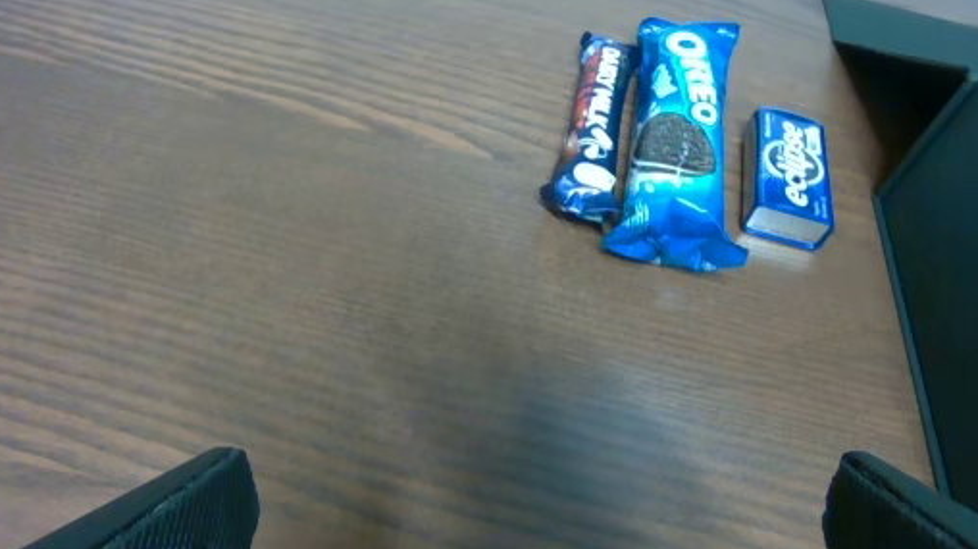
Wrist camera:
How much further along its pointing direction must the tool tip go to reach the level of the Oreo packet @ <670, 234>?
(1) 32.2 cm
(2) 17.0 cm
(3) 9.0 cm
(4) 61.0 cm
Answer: 2
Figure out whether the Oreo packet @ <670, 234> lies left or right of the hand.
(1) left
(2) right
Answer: 2
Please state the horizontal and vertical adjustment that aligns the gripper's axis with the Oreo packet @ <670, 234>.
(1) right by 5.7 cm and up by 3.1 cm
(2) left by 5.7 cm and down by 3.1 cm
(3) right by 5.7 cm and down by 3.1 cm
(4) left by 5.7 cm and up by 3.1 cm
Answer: 3
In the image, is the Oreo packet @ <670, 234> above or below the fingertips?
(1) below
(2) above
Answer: 2
